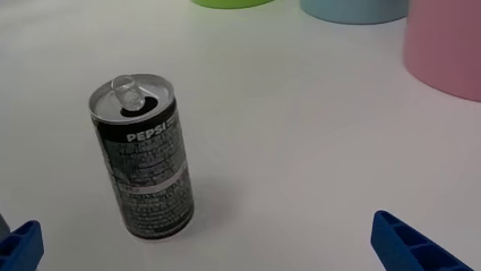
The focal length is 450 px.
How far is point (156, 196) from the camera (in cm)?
28.0
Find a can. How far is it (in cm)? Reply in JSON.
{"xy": [144, 159], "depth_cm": 26.2}
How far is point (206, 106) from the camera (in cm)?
43.3
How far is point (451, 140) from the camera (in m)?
0.356
